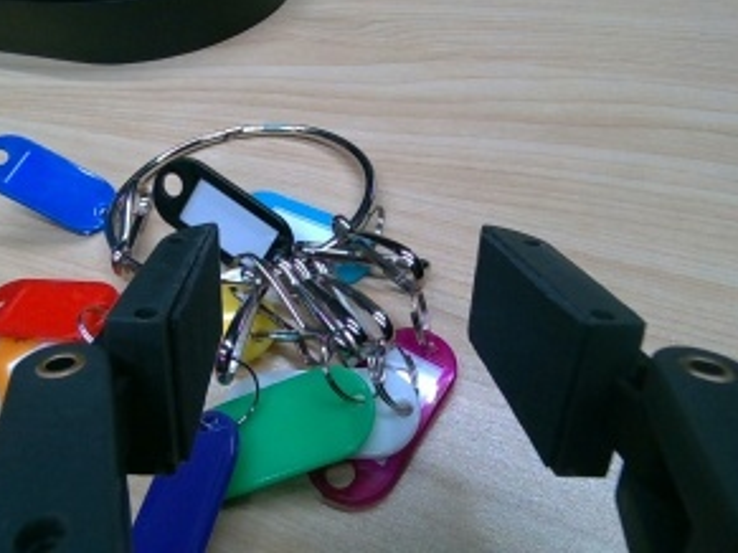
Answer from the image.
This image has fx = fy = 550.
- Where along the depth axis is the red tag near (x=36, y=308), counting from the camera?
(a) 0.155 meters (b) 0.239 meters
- a
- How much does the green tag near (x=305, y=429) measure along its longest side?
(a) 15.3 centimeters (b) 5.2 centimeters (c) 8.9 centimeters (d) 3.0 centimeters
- d
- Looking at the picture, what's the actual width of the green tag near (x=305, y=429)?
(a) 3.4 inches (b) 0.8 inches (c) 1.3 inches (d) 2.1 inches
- b
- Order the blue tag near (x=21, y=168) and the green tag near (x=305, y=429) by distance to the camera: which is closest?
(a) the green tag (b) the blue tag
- a
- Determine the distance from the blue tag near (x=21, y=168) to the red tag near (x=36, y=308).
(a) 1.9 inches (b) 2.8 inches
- a
